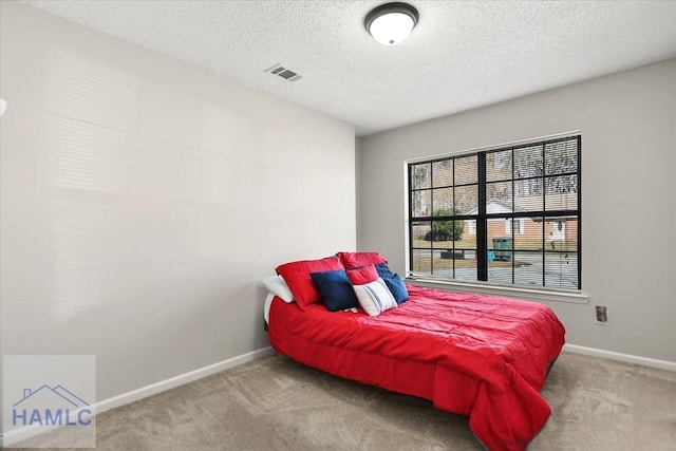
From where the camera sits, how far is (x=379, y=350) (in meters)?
2.28

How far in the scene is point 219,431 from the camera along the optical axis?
208 centimetres

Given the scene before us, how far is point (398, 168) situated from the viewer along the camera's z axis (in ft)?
15.0

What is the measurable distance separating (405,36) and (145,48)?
189 cm

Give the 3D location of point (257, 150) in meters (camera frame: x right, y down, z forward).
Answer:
(-0.77, -0.71, 3.34)

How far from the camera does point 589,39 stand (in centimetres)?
252

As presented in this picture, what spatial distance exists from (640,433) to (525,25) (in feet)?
8.51

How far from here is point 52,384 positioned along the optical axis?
7.04ft

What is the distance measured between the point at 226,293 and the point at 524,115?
3383 millimetres

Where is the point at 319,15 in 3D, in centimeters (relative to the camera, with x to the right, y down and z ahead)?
(-12, -133, 222)

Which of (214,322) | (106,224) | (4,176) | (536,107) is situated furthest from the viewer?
(536,107)

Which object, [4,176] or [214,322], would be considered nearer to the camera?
[4,176]

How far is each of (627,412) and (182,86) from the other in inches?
153

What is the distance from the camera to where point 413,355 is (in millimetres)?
2111

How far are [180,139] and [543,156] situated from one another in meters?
3.43

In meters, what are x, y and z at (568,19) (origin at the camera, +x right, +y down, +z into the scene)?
(1.50, -1.34, 2.28)

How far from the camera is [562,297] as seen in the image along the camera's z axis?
338 centimetres

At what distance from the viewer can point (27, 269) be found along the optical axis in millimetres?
2068

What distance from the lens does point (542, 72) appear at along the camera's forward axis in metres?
3.02

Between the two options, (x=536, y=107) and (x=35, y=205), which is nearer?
(x=35, y=205)

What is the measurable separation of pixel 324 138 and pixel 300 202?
2.75 feet

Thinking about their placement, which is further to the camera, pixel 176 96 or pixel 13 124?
pixel 176 96

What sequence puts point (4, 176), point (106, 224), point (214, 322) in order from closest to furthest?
1. point (4, 176)
2. point (106, 224)
3. point (214, 322)
